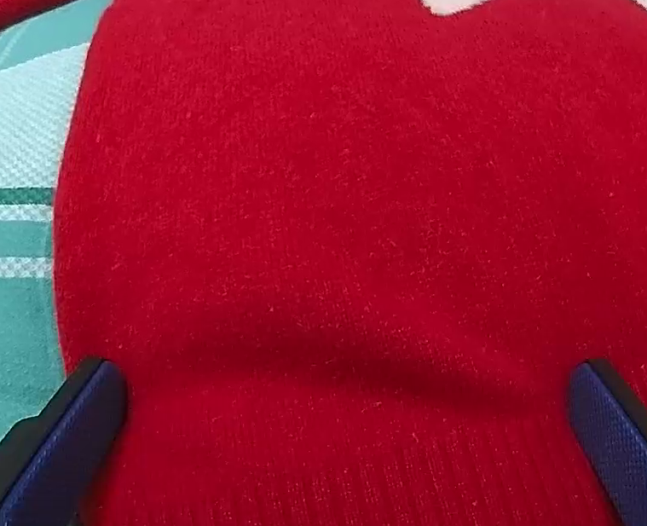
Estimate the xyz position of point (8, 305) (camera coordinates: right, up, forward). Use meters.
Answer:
(-0.077, -0.012, 0.112)

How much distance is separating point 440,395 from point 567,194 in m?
0.055

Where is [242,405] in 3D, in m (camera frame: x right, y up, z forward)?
(-0.015, -0.027, 0.097)

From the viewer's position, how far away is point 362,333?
0.326ft

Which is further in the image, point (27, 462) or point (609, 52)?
point (609, 52)

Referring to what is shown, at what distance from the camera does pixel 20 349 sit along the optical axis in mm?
106

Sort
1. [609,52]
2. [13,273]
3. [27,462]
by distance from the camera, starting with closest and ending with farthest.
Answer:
[27,462] < [13,273] < [609,52]

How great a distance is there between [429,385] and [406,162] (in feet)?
0.170

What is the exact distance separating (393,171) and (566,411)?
0.212 ft

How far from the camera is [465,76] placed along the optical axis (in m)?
0.134

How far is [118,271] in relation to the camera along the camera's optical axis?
11.2 cm

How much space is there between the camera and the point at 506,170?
116 millimetres

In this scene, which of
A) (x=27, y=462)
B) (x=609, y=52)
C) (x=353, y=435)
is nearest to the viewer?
(x=27, y=462)

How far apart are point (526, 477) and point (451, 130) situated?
8.2 centimetres

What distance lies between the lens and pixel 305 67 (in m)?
0.142

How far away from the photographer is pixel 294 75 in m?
0.141

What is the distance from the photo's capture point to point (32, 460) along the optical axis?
7.2cm

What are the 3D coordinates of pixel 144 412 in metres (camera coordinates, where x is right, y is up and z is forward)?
(-0.036, -0.031, 0.099)

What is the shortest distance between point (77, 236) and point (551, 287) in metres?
0.108

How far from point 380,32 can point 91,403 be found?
130 millimetres

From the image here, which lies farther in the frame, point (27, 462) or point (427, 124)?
point (427, 124)

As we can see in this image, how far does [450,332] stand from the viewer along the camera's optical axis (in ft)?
0.327

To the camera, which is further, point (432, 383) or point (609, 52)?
point (609, 52)
